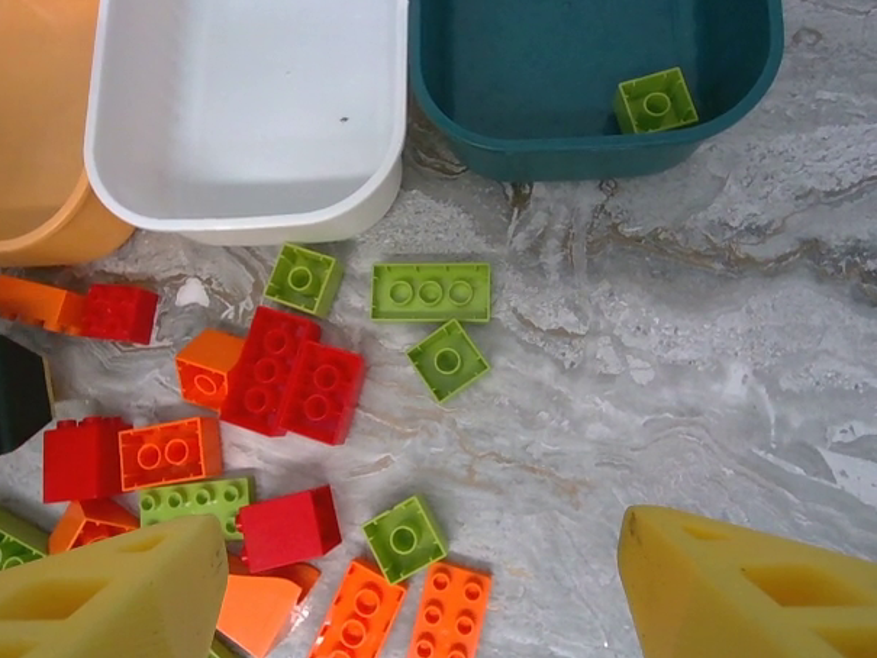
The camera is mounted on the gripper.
> From the camera's view, which way, left or right, would the lime green lego located at (x=653, y=103) need to slide to meet the gripper?
[A] left [B] right
A
> If a detector's box for the small lime brick located at (x=218, y=497) landed squarely on the lime green lego located at (x=653, y=103), is the box displaced to the right or left of where it belongs?
[A] right [B] left
A
> Sliding a ruler held flat across the picture from its bottom edge upward, which of the lime green lego located at (x=653, y=103) or the green square brick located at (x=405, y=535) does the ruler reach first?
[A] the green square brick [B] the lime green lego
A
> Which side of the small lime brick located at (x=218, y=497) would you tap to send it away from the middle of the picture, left or right?
[A] left [B] right
B
